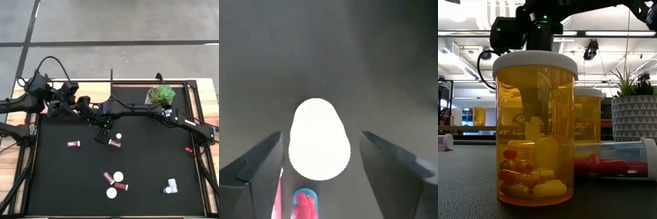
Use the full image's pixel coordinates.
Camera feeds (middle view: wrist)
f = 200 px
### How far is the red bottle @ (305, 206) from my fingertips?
78 mm

